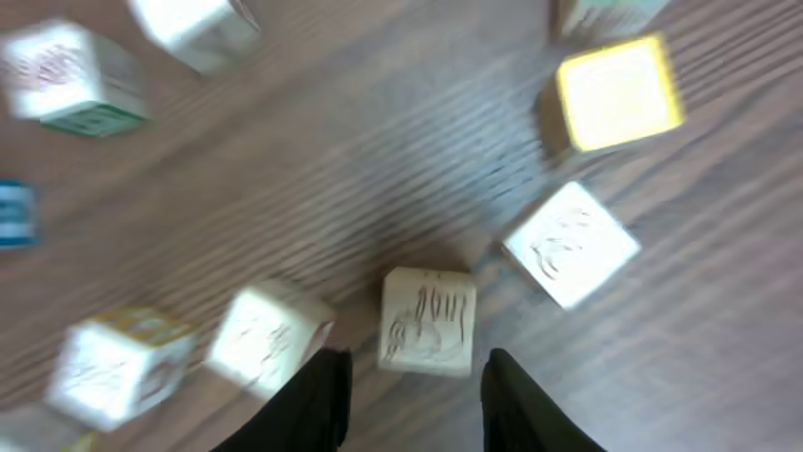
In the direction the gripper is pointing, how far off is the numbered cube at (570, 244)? Around 42 millimetres.
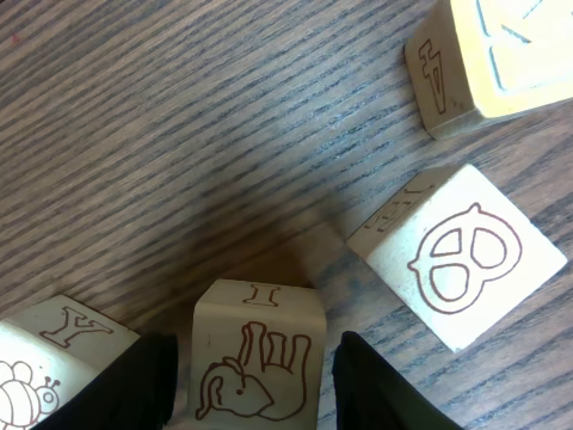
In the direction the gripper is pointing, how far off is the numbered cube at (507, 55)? Around 13 millimetres.
